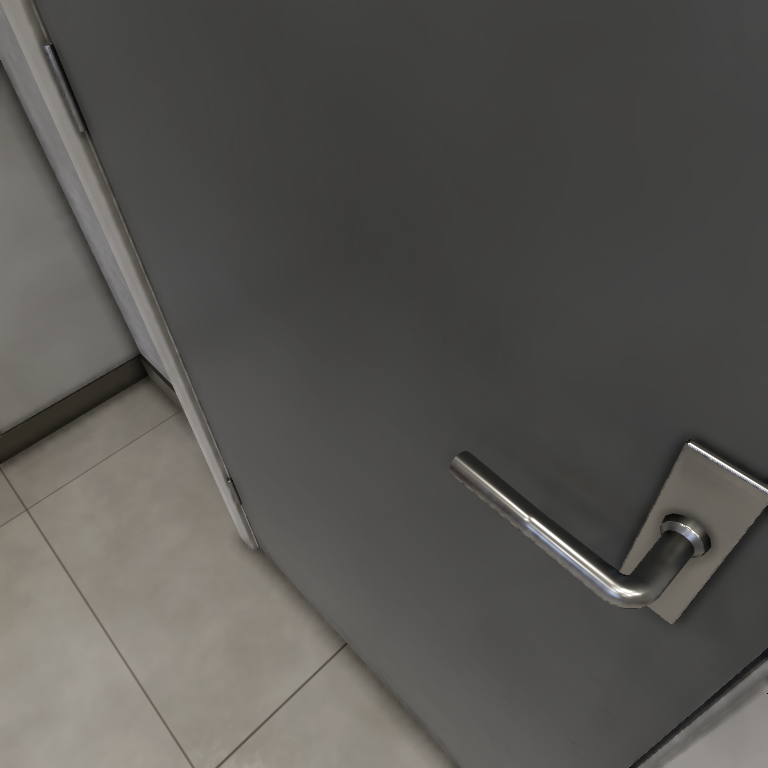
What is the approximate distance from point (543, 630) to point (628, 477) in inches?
9.91

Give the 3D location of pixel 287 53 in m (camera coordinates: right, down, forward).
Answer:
(-0.056, -0.191, 0.362)

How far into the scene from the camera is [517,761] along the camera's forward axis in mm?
827

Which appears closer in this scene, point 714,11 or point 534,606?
point 714,11

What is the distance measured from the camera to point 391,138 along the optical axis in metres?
0.34

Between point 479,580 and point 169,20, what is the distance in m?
0.52

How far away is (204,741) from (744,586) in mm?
1166

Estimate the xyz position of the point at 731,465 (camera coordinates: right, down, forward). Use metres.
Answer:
(0.157, 0.037, 0.283)

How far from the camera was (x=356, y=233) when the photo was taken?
1.353 ft

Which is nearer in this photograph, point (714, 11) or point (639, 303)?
point (714, 11)

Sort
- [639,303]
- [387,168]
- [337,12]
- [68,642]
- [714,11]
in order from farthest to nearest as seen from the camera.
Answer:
[68,642]
[387,168]
[337,12]
[639,303]
[714,11]

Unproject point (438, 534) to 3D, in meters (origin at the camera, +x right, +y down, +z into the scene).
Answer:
(0.052, 0.143, 0.595)

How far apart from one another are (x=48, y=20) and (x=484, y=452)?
23.23 inches

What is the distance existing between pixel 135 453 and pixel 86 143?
42.80 inches

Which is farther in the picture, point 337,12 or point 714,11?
point 337,12

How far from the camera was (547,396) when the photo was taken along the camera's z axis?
35.8 centimetres

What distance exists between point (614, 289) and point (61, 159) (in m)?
1.31

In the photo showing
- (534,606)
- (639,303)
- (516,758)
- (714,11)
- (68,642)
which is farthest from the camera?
(68,642)

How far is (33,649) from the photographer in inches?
52.06

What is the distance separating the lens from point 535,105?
0.849ft

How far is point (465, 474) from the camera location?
354mm

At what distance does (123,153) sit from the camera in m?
0.66

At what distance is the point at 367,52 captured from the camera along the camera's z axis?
313 millimetres
